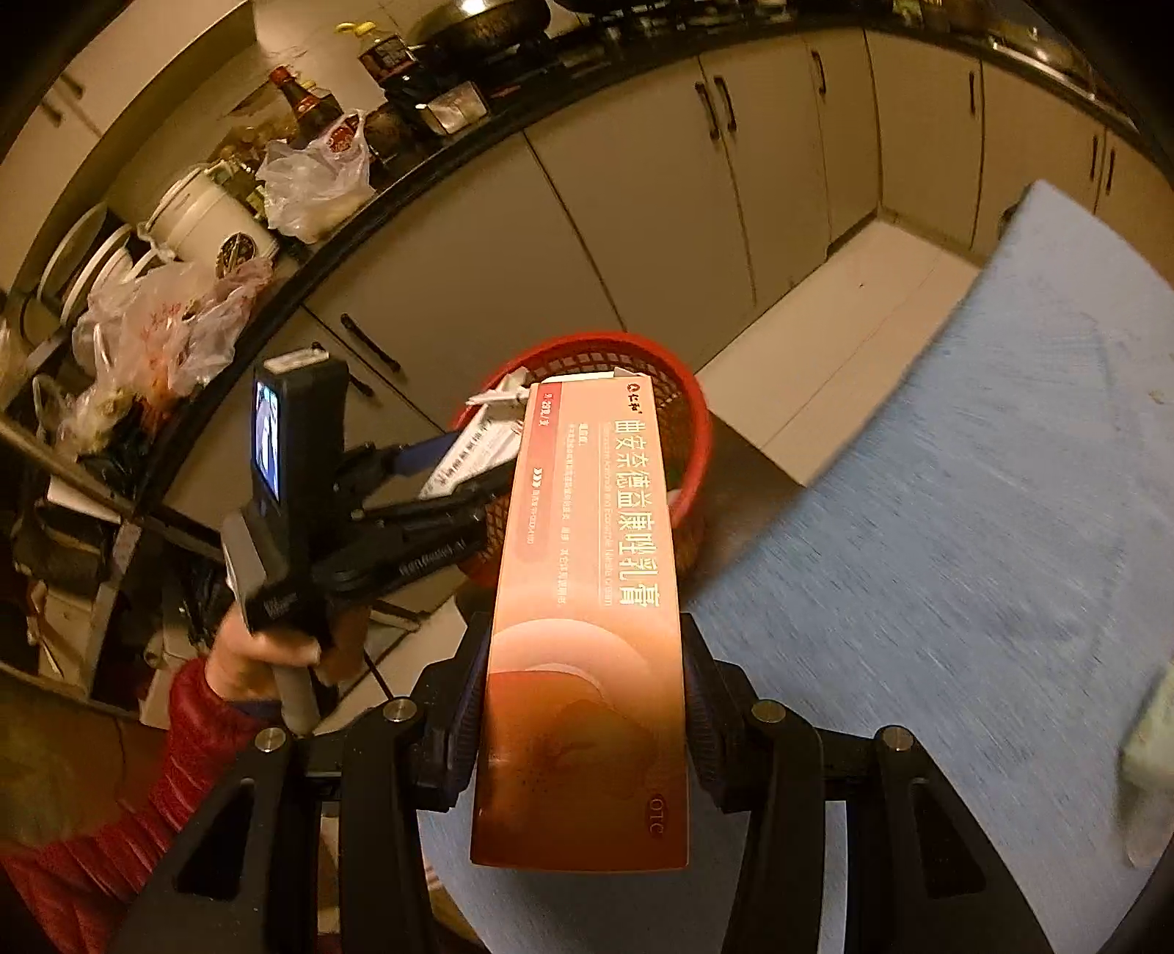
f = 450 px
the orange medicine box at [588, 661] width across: 4.5 centimeters
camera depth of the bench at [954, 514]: 12.9 centimeters
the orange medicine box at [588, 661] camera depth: 9.8 centimeters
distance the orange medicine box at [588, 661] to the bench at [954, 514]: 15.0 centimeters
